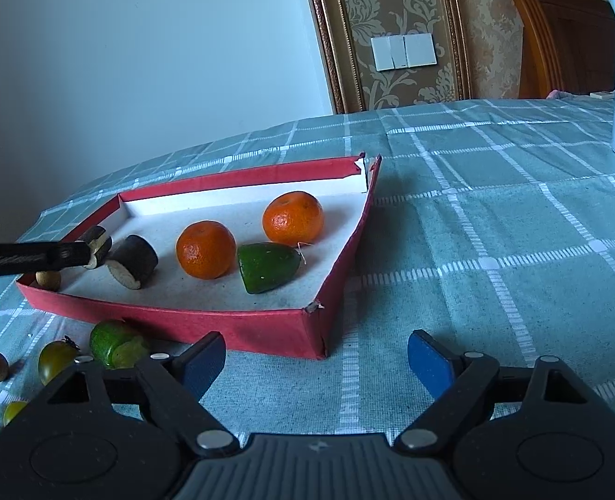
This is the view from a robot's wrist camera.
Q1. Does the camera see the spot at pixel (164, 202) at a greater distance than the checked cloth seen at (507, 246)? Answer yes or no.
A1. Yes

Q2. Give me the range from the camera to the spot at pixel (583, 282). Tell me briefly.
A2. 16.2 cm or so.

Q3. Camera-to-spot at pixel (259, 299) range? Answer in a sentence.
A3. The depth is 21.9 cm.

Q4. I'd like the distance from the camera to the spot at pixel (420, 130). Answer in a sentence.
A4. I'd estimate 45.2 cm.

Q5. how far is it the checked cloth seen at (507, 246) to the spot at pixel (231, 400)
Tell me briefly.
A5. approx 19.6 cm

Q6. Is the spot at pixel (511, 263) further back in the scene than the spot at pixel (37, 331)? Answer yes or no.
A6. No

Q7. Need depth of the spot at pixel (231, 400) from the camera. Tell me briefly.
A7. About 15.9 cm.

